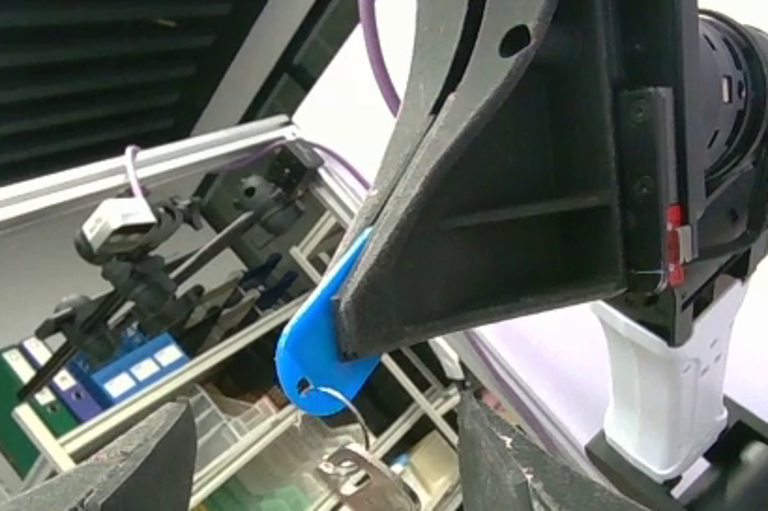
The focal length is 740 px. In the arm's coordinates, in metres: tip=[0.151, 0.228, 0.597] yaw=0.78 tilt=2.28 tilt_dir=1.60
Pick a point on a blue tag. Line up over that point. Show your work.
Blue tag: at (310, 364)
Going straight down, the gripper lands at: (325, 417)
Error right in the image ≈ 0.004 m
Error up in the image ≈ -0.004 m
Image right, in the arm's axes = (cos(yaw), sin(yaw)) = (cos(0.78), sin(0.78)) = (0.711, 0.703)
Image up, in the arm's axes = (-sin(yaw), cos(yaw)) = (-0.703, 0.711)
Move = error right × image right + error up × image up = 0.004 × (0.711, 0.703) + (-0.004) × (-0.703, 0.711) = (0.006, 0.000) m
New position = tip + move = (0.151, 0.228) + (0.006, 0.000) = (0.157, 0.228) m
Length of the move = √(0.006² + 0.000²) = 0.006 m
Lined up before the move (within 0.02 m)? 0.006 < 0.02, so yes
